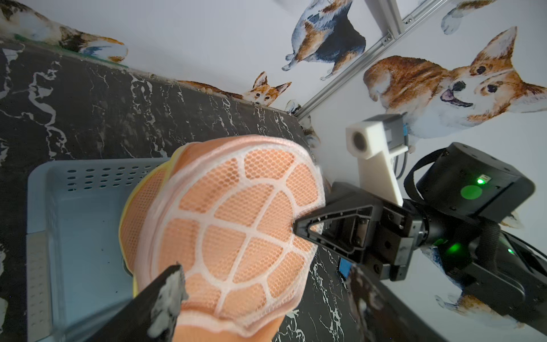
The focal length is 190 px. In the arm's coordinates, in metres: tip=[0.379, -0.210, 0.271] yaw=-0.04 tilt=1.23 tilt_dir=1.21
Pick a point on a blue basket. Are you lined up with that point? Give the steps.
Blue basket: at (78, 282)
Going straight down, the gripper lands at: (193, 290)
Error right in the image ~ -0.069 m
Error up in the image ~ 0.015 m
Image right, in the arm's axes = (cos(yaw), sin(yaw)) = (cos(-0.04), sin(-0.04)) = (0.999, -0.040)
Image up, in the arm's axes = (-sin(yaw), cos(yaw)) = (0.040, 0.999)
Move = error right * image right + error up * image up = -0.069 * (0.999, -0.040) + 0.015 * (0.040, 0.999) = (-0.068, 0.018) m
Target = tip + move = (0.379, -0.210) + (-0.068, 0.018) = (0.311, -0.192) m
Length of the move = sqrt((-0.068)**2 + 0.018**2) = 0.070 m
Lined up (within 0.02 m)? 0.070 >= 0.02, so no
